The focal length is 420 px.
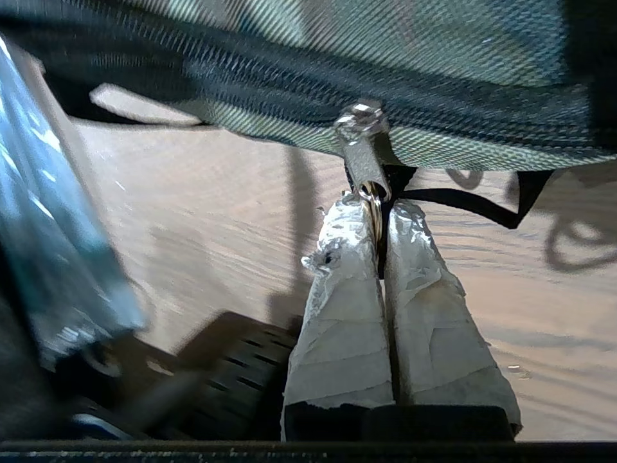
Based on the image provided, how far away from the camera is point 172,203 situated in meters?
0.459

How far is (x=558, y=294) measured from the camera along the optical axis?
0.265m

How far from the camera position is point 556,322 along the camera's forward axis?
0.273m

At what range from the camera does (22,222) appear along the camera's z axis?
54.5 cm

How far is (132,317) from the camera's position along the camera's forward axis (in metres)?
0.623

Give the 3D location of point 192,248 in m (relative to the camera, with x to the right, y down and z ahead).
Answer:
(-0.128, 0.019, 0.475)

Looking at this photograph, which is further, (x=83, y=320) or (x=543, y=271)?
(x=83, y=320)

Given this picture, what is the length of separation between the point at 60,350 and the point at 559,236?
2.190 ft

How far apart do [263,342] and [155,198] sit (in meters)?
0.210

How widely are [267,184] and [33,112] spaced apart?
0.330 m

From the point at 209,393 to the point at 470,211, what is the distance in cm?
24.9

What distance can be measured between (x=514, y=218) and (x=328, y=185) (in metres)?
0.140

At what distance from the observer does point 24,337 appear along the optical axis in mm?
617

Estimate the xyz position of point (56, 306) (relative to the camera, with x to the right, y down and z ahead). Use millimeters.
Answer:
(-348, 104, 600)

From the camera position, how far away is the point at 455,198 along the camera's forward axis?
27.6 centimetres

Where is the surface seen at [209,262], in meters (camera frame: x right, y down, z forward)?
(-0.107, 0.034, 0.467)

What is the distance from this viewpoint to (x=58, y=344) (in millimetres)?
627

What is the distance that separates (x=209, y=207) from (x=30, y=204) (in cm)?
27.0

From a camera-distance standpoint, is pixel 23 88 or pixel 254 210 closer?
pixel 254 210

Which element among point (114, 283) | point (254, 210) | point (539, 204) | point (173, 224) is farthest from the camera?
point (114, 283)

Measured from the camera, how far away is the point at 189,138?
401mm

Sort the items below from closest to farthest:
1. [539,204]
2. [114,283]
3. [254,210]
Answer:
[539,204] < [254,210] < [114,283]

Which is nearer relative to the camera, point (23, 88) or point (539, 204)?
point (539, 204)
